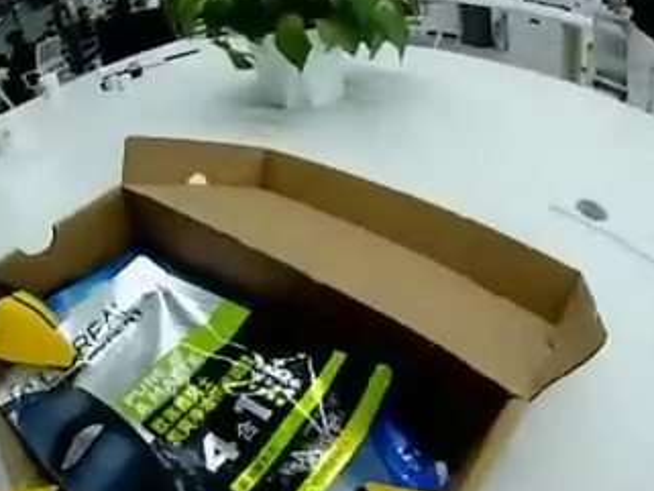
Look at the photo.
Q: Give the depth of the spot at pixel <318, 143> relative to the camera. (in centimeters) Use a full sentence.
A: From the lens, the spot at pixel <318, 143> is about 53.8 cm away.
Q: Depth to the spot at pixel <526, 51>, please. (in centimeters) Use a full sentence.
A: The camera is separated from the spot at pixel <526, 51> by 255.6 cm.
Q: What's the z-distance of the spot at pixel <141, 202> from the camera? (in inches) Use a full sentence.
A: Seen from the camera, the spot at pixel <141, 202> lies at a depth of 11.1 in.
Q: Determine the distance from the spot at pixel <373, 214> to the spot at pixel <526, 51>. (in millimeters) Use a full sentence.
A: The straight-line distance between the spot at pixel <373, 214> and the spot at pixel <526, 51> is 2947 mm.
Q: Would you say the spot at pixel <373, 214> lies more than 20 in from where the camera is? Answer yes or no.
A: No
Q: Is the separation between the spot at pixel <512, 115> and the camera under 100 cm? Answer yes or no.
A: Yes
